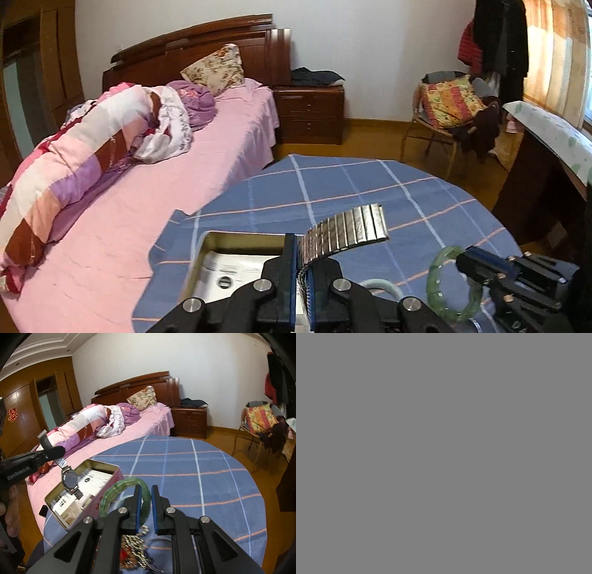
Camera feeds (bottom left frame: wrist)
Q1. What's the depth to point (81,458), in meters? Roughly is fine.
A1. Approximately 0.78 meters

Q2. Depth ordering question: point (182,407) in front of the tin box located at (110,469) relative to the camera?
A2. No

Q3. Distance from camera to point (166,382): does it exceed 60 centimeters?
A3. Yes

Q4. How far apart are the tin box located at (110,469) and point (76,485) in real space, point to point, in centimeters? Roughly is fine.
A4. Approximately 13 centimeters

